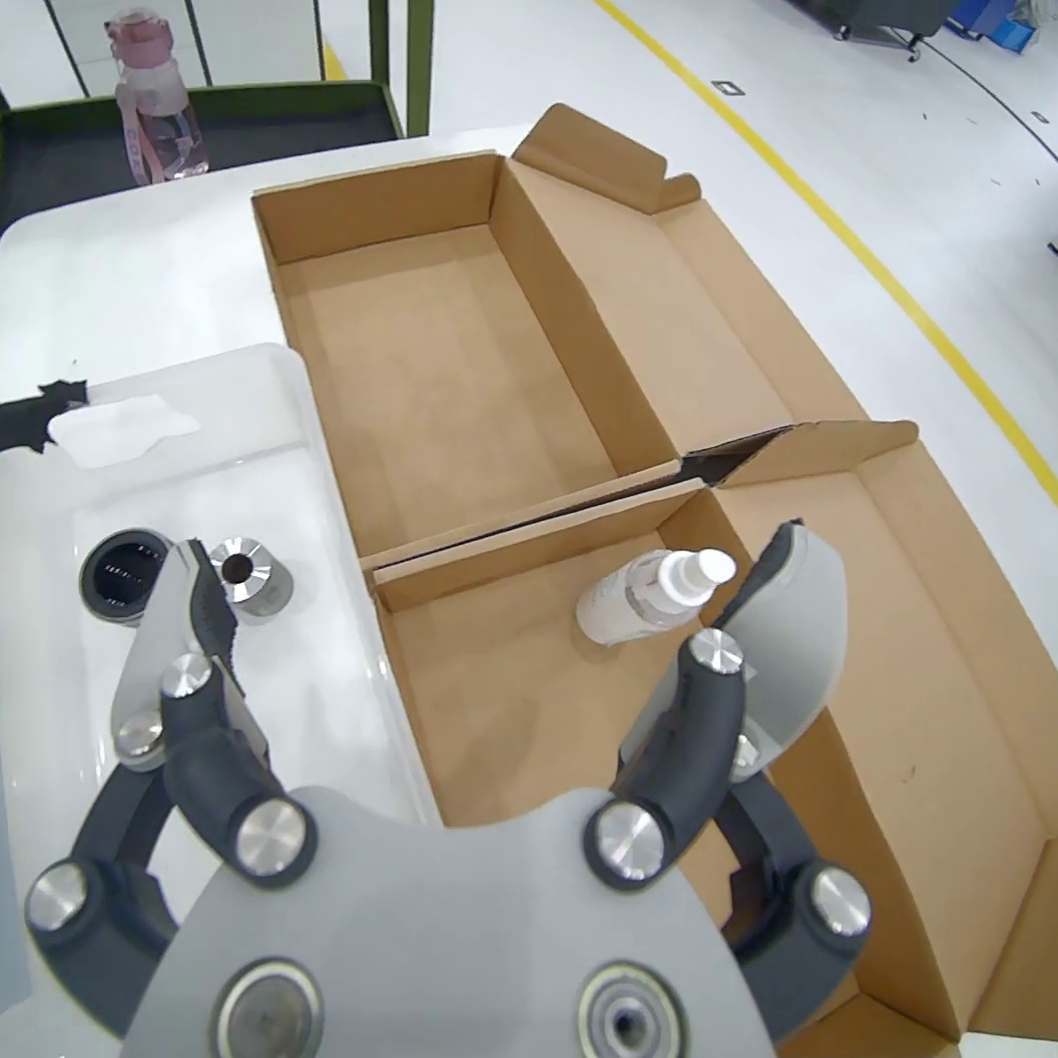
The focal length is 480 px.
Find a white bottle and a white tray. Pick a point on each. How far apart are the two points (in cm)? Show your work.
White bottle: at (655, 593), depth ≈ 22.3 cm
White tray: at (32, 666), depth ≈ 28.6 cm
Gap across the image ≈ 36.5 cm
Depth gap = 28.6 - 22.3 = 6.3 cm
Straight-line distance = √(gap across the image² + depth gap²) = √(36.5² + 6.3²) = 37.0 cm
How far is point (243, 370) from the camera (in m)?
0.28
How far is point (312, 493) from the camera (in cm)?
34.6
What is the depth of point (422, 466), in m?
0.36
